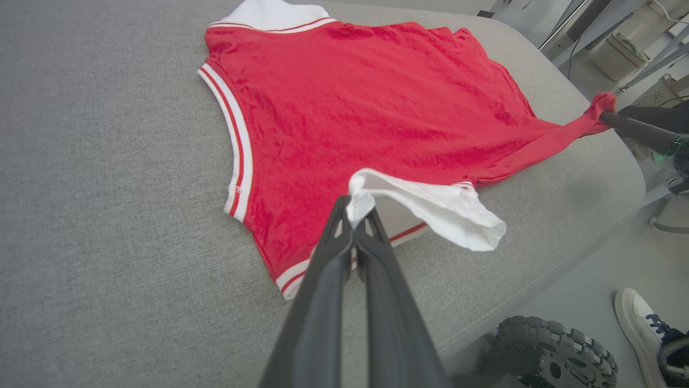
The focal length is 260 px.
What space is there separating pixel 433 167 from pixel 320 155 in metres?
0.124

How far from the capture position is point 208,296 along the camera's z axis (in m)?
0.183

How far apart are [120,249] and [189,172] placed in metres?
0.072

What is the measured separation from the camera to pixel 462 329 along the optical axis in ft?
0.777

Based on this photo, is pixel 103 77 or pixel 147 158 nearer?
pixel 147 158

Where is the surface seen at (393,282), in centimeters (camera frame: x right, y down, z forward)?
(1.3, 2.4, 6.6)

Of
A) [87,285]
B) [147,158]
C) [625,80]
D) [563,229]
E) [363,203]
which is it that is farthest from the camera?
[625,80]

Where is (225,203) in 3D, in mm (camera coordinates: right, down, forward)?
(-94, 14, 210)

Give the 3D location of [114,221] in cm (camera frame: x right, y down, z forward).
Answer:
(-16.4, 2.6, 18.3)

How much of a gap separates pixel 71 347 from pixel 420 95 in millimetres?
388

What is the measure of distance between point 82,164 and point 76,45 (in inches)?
5.73

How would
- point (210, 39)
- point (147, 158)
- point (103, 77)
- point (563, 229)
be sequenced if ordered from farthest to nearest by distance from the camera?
point (563, 229) → point (210, 39) → point (103, 77) → point (147, 158)

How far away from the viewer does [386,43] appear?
1.238 feet

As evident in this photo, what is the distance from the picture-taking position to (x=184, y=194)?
0.204 m

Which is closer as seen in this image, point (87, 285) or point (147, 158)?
point (87, 285)

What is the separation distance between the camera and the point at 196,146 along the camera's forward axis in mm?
224

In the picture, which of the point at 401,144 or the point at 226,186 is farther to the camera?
the point at 401,144

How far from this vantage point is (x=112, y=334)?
0.159m

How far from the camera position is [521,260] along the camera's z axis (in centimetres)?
28.6

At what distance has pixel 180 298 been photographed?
177 mm

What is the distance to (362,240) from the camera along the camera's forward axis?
8.1 cm

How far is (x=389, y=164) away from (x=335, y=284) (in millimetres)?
209

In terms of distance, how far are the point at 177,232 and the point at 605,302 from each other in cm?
112.1
